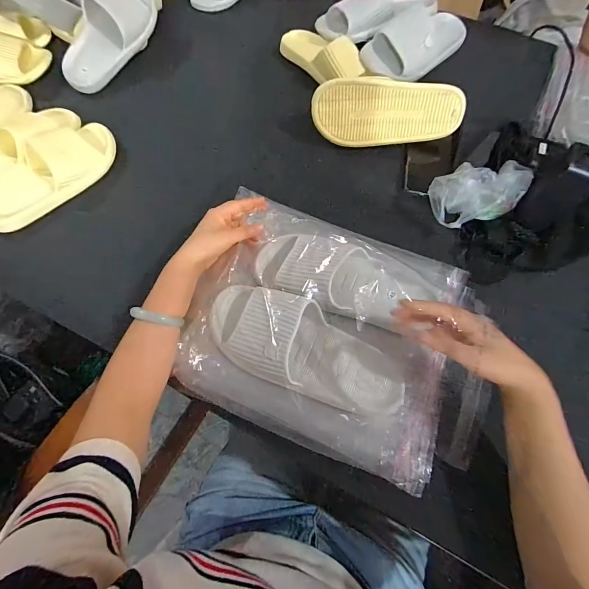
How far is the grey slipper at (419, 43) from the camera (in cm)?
61.3
